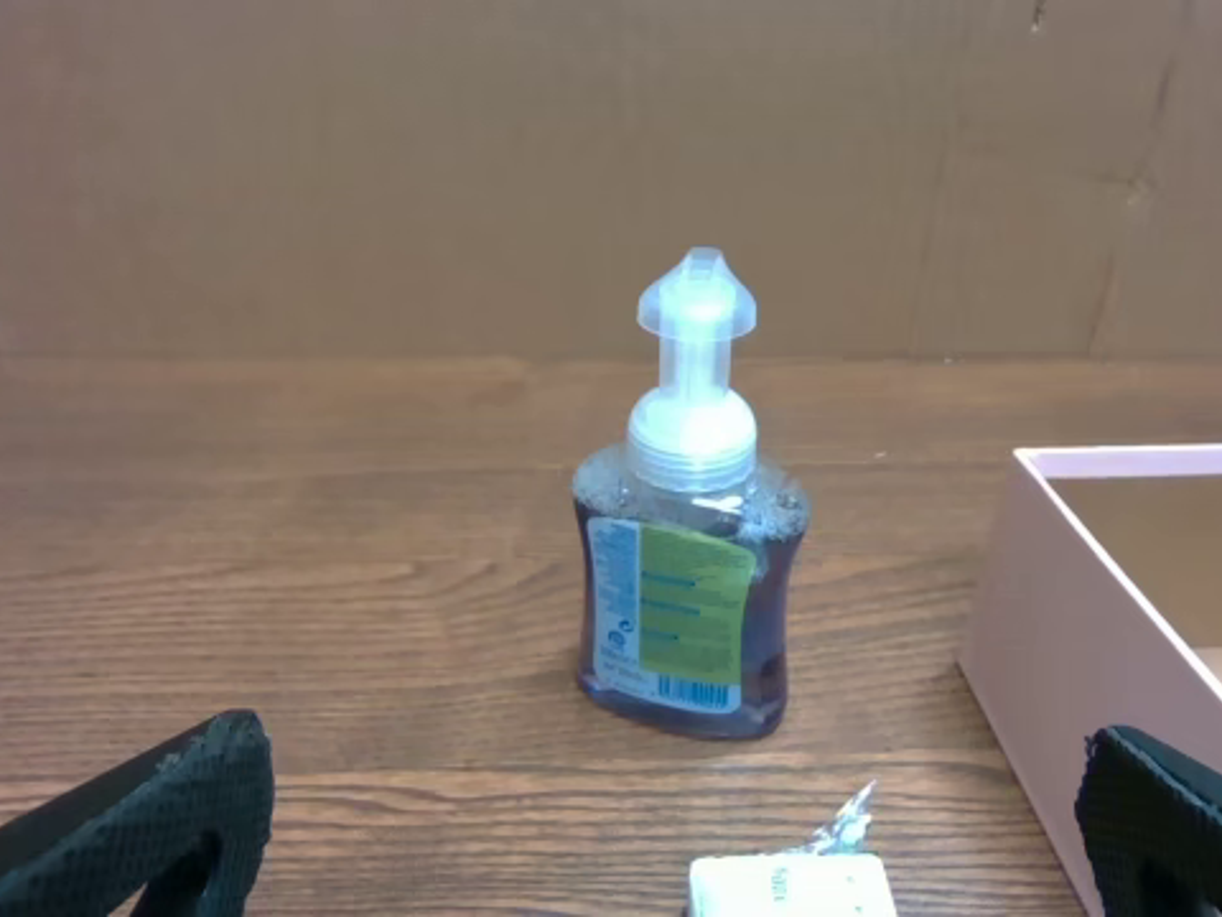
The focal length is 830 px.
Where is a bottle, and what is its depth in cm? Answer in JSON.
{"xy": [693, 510], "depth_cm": 26.1}
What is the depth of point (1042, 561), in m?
0.277
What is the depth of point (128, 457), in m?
0.474
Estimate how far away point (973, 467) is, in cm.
49.3
